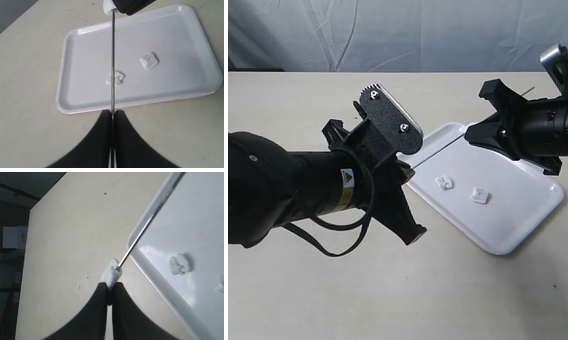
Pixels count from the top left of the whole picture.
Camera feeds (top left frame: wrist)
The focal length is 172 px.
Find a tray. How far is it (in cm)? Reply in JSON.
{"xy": [87, 49], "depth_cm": 34.6}
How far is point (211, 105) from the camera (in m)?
0.237
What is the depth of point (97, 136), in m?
0.082
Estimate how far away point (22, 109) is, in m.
0.316
